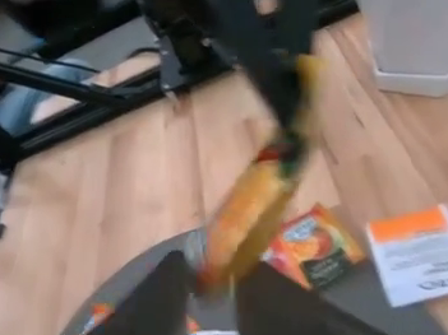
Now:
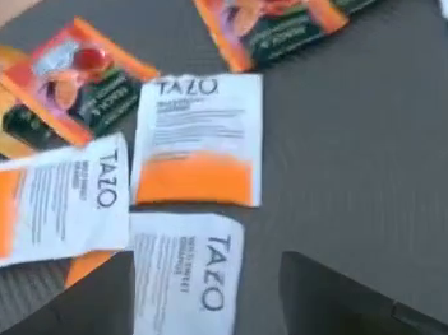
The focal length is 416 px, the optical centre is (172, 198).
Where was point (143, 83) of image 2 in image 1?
out of view
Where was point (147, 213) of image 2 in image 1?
out of view
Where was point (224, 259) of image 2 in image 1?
out of view
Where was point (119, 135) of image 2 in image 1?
out of view
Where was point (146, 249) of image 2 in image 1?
out of view
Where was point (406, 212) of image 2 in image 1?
out of view
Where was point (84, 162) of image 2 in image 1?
out of view
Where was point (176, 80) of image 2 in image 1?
out of view
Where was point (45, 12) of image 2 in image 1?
[131, 272]
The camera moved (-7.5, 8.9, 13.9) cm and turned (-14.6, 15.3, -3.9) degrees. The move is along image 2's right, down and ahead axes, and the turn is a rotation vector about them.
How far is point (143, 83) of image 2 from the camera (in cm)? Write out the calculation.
In image 1: out of view, so can't triangulate
Estimated depth ≈ 23.4 cm
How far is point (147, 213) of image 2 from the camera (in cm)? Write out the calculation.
In image 1: out of view, so can't triangulate
Estimated depth ≈ 19.7 cm
